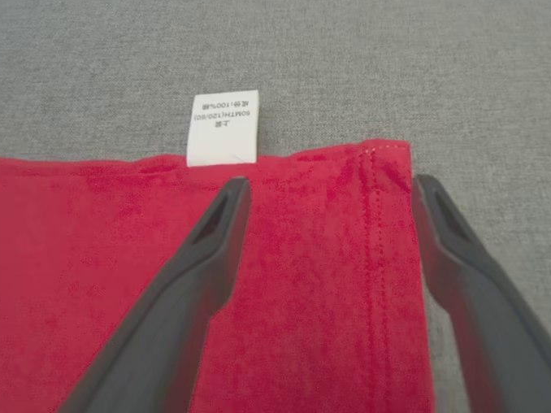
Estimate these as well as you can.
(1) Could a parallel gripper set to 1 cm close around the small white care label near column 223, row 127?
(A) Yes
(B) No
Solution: B
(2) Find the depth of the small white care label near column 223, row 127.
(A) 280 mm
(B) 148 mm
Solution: B
